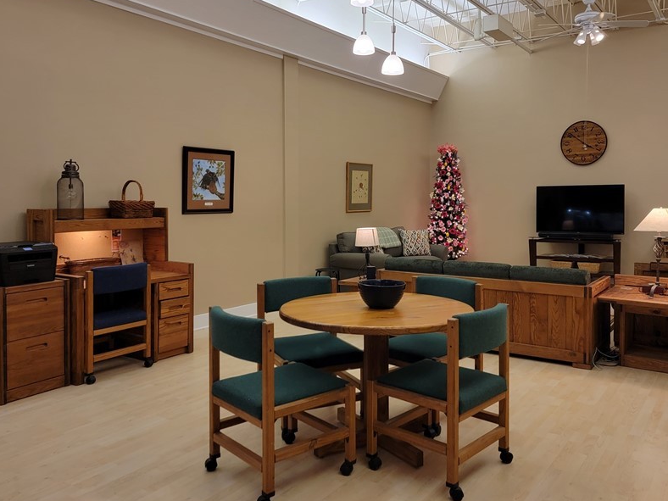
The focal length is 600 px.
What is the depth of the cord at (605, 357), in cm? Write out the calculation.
Edge pixels: (594, 361), (620, 361)
Real size: about 21.0 cm
Size in the image = 620 - 594 = 26 px
Depth = focal length * real size / size in the image = 600 * 21.0 / 26 = 484.6 cm
